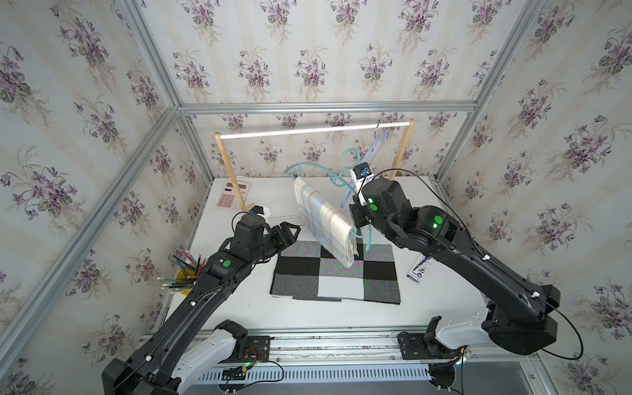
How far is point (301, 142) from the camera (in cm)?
113.8
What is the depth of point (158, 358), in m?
0.394
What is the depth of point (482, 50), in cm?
83.7
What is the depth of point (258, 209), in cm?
69.3
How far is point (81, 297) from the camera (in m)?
0.597
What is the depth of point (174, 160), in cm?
96.9
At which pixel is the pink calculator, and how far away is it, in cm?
(228, 199), 111.7 cm
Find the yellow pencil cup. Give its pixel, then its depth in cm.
(184, 271), 80.2 cm
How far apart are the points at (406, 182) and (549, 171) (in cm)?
58.7
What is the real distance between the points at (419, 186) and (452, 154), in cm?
75.7
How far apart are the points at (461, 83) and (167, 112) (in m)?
1.127
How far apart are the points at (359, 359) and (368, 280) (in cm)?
24.8
